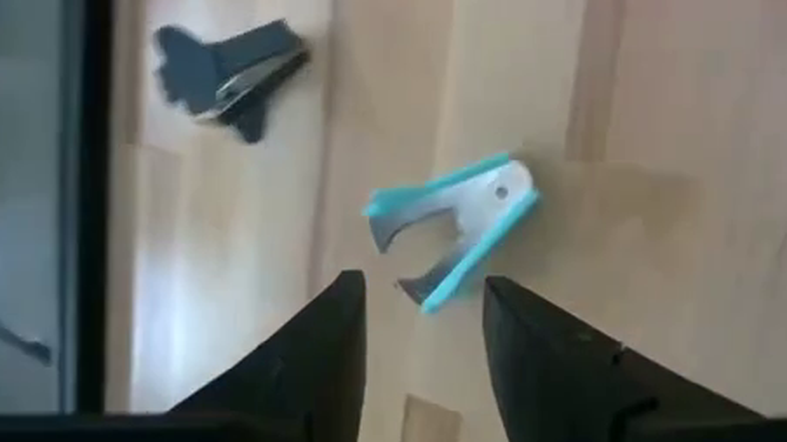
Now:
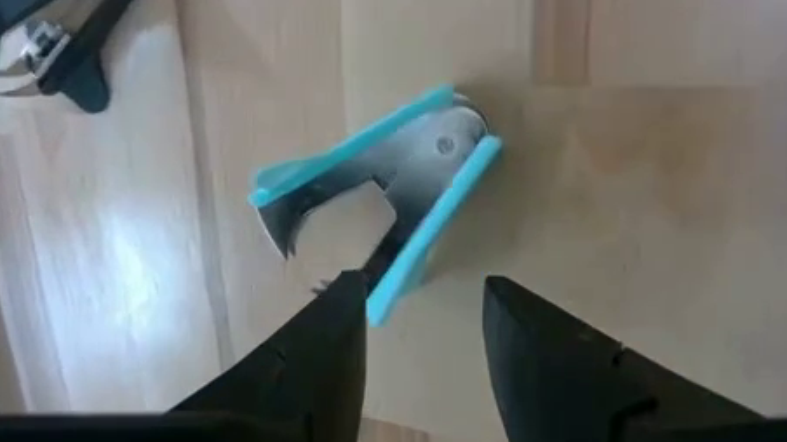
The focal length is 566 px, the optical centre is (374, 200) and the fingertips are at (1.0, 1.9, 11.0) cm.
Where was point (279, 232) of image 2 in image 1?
[382, 236]
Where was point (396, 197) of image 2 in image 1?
[463, 222]
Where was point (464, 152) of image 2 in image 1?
[512, 199]
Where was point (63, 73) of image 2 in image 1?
[237, 113]
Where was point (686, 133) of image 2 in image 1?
[664, 208]
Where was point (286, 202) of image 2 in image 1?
[391, 216]
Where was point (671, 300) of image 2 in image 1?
[645, 328]
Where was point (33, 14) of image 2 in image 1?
[238, 74]
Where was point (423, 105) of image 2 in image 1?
[491, 162]
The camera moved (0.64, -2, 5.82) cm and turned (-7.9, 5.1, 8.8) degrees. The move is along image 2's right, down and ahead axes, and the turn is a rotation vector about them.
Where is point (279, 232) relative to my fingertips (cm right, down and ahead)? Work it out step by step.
Match in image 1: (382, 236)
Lens distortion: small
Without the rotation = (382, 236) rotated by (7.9, -5.1, -8.8) degrees = (331, 160)
Disparity in y = 160 − 232 = -72 px
Pixels from centre = 160 − 200 = -40 px
Depth = (focal length × move down − pixels from centre × move ahead) / disparity = (566 × (-2) − (-40) × 5.82) / (-72) = (-1132 − (-232.8)) / (-72) = -899.2 / (-72) = 12.5 cm
Right of the camera = (x − centre x) × depth / focal length = (279 − 374) × 12.5 / 566 = -2.1 cm
Down from the camera = (y − centre y) × depth / focal length = (232 − 200) × 12.5 / 566 = 0.7 cm
Offset = (right, down, depth) − fingertips = (-2.1, 0.7, 12.5) − (1.0, 1.9, 11.0) = (-3.1, -1.2, 1.5) cm
Between the fingers? no
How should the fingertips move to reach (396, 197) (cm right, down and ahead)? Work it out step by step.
Match in image 1: (463, 222)
Lens distortion: small
Without the rotation = (463, 222) rotated by (7.9, -5.1, -8.8) degrees = (409, 134)
Disparity in y = 134 − 197 = -63 px
Pixels from centre = 134 − 200 = -66 px
Depth = (focal length × move down − pixels from centre × move ahead) / disparity = (566 × (-2) − (-66) × 5.82) / (-63) = (-1132 − (-384.12)) / (-63) = -747.88 / (-63) = 11.9 cm
Right of the camera = (x − centre x) × depth / focal length = (396 − 374) × 11.9 / 566 = 0.5 cm
Down from the camera = (y − centre y) × depth / focal length = (197 − 200) × 11.9 / 566 = -0.1 cm
Offset = (right, down, depth) − fingertips = (0.5, -0.1, 11.9) − (1.0, 1.9, 11.0) = (-0.5, -2.0, 0.9) cm
Between the fingers? maybe
